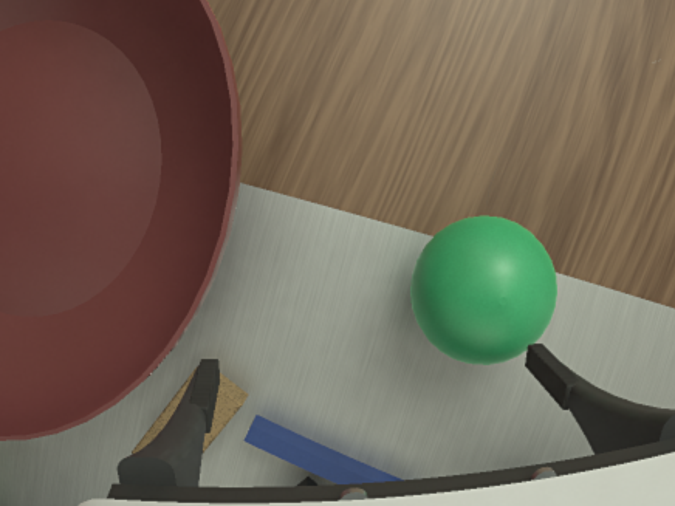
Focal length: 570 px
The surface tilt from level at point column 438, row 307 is 48°.
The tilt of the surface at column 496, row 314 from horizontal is 10°.
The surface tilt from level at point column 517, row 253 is 38°.
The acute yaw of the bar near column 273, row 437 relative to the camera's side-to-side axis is 25°.
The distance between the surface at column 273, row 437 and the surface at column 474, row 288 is 10.9 cm.
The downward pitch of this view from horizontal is 86°.
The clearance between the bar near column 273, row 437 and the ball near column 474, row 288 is 6.6 cm.
